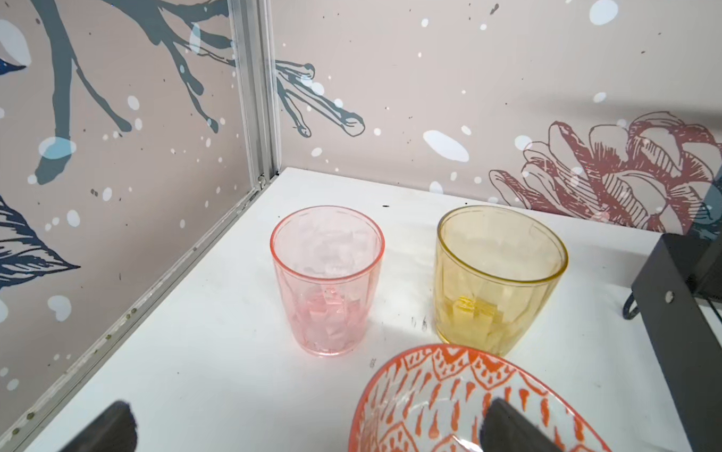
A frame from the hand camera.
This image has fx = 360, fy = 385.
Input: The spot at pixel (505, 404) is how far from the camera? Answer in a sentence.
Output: The distance from the camera to the spot at pixel (505, 404) is 9.2 cm.
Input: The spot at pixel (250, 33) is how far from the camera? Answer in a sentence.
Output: The distance from the camera to the spot at pixel (250, 33) is 45.2 cm.
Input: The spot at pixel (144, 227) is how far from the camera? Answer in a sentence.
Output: The distance from the camera to the spot at pixel (144, 227) is 36.7 cm.
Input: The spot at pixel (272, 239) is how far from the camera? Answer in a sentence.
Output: The distance from the camera to the spot at pixel (272, 239) is 25.5 cm.
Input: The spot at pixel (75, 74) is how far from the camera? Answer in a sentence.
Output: The distance from the camera to the spot at pixel (75, 74) is 26.2 cm.
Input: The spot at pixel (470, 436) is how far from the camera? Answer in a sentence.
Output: The distance from the camera to the spot at pixel (470, 436) is 19.2 cm.
